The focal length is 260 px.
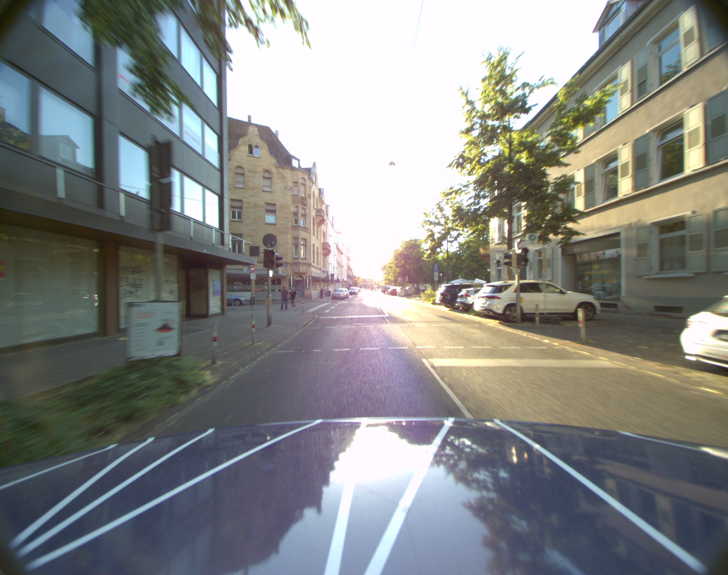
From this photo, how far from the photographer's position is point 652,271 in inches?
436

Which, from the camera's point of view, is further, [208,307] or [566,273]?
[566,273]

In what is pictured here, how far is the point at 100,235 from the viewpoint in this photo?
6.00 metres

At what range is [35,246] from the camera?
5877mm

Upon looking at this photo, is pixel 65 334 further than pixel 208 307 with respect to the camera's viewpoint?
No

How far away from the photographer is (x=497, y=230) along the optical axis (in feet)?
79.1

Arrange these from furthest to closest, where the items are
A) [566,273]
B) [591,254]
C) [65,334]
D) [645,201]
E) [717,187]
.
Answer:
[566,273] > [591,254] > [645,201] > [717,187] > [65,334]

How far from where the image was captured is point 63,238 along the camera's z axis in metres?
6.26

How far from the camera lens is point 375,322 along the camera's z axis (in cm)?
1215

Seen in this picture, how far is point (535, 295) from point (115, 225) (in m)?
14.2

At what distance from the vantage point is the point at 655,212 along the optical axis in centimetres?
1085

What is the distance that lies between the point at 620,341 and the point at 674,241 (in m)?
7.44

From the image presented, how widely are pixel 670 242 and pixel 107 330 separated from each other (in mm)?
20879

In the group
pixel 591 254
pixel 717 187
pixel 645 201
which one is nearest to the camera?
pixel 717 187

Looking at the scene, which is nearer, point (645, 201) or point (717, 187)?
point (717, 187)

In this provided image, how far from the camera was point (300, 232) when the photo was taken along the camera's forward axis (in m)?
31.2

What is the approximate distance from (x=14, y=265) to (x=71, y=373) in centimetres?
300

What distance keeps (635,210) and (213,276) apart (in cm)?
2022

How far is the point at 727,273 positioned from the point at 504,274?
563 inches

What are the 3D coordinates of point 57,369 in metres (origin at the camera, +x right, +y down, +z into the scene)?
(-6.09, 1.56, 5.06)

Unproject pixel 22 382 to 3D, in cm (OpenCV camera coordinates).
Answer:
(-586, 158, 437)

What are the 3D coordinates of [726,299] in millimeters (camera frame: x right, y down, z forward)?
(12360, 324, 8745)

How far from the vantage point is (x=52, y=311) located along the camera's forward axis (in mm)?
6184
